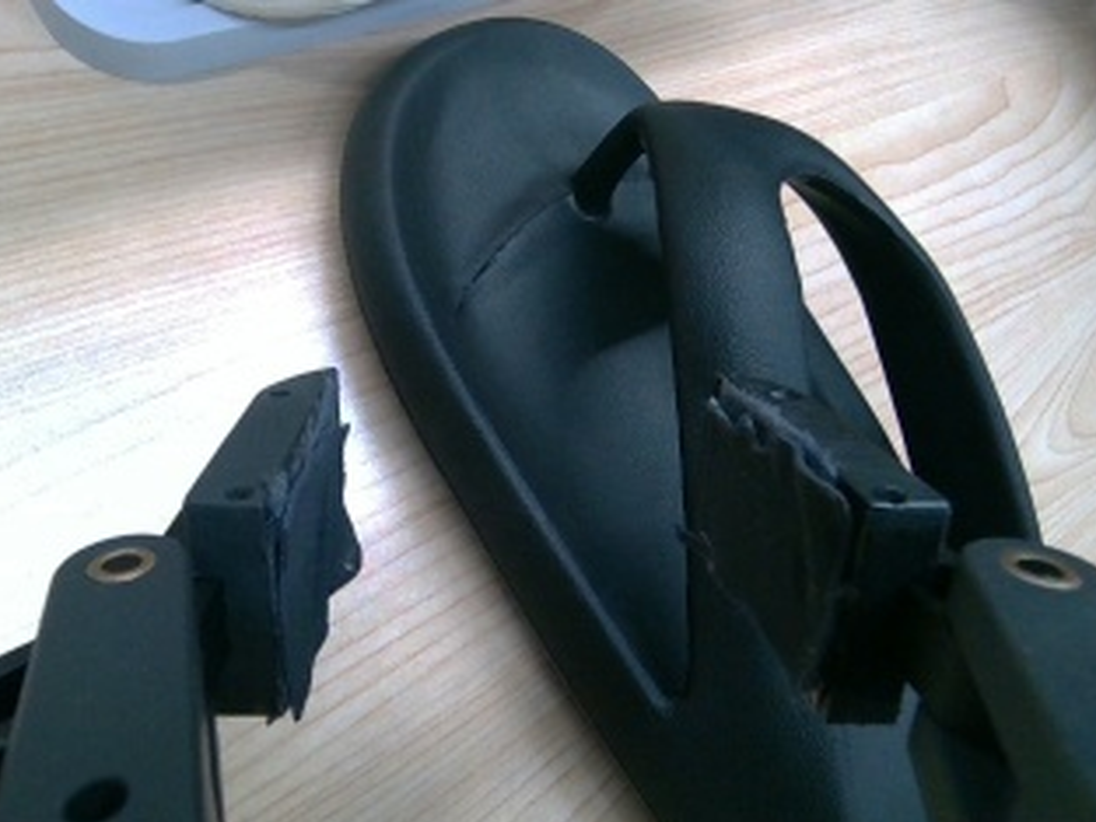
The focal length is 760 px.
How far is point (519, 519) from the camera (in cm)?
15.1
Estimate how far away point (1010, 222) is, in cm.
29.1
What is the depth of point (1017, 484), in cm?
16.9
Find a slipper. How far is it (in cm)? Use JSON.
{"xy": [569, 250], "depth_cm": 18.9}
